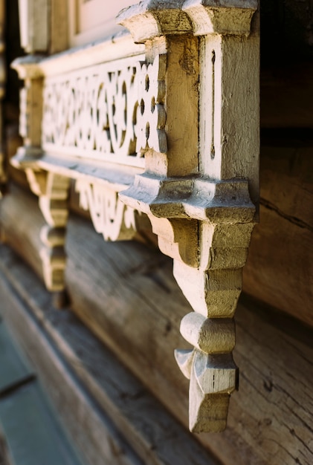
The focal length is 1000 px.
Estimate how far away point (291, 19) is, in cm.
301.7
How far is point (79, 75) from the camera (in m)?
3.823
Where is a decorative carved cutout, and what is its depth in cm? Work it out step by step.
Pixel: (107, 111)
Edge pixels: (43, 121), (162, 102)
Apparent span = √((162 - 43)² + (121 - 102)²) = 121 px
Actual span ≈ 42.0 cm
Distance from the camera = focal length × actual span / apparent span = 1000 × 42.0 / 121 = 347.1 cm
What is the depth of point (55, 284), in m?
4.998
